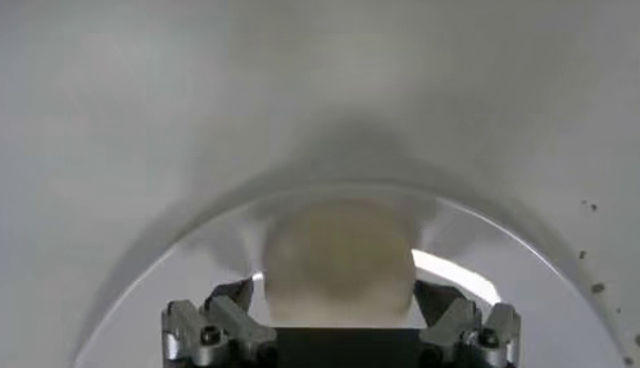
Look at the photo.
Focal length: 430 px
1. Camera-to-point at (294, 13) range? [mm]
267 mm.
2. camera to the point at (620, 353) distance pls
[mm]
255 mm.
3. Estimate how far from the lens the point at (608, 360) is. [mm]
236 mm.
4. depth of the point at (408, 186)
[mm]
258 mm.
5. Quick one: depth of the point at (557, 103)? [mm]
270 mm.
